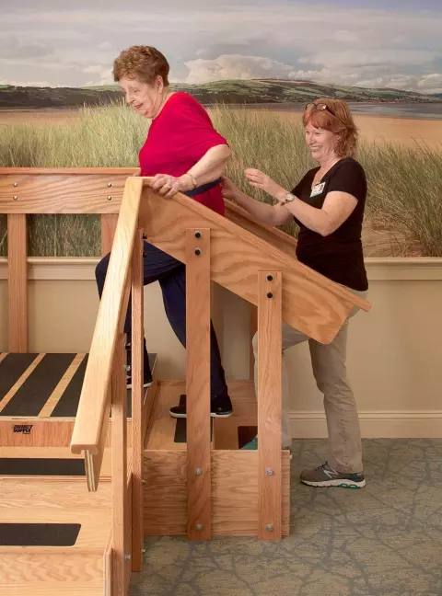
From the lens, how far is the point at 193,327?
2.76 meters

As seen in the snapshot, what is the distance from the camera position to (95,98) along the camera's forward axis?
378cm

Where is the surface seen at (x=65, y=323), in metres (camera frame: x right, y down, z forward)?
(-0.71, 0.12, 3.90)

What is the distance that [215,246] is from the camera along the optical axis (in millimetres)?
2723

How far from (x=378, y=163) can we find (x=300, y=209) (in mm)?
1111

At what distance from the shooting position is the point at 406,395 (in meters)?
3.99

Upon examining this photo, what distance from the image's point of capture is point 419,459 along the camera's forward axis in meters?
3.66

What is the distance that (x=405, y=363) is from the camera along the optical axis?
3969 millimetres

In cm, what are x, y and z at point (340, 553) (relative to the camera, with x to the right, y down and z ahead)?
(38, 82, 274)

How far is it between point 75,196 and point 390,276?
1473 millimetres

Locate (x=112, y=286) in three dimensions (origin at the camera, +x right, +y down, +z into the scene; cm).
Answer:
(-27, -3, 212)

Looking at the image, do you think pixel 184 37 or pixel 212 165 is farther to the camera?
pixel 184 37

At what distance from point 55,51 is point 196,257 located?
5.13 feet

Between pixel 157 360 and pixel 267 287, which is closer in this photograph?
pixel 267 287

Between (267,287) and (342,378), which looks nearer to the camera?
(267,287)

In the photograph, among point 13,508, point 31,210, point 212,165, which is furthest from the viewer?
point 31,210

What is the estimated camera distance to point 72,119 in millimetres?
3775

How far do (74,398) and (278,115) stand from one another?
5.35ft

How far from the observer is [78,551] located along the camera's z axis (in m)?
2.09

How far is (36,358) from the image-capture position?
3619 millimetres

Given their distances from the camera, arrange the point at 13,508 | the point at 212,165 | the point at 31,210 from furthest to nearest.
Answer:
the point at 31,210, the point at 212,165, the point at 13,508

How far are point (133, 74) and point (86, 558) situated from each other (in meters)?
1.66

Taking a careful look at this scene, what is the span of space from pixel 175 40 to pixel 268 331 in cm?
163
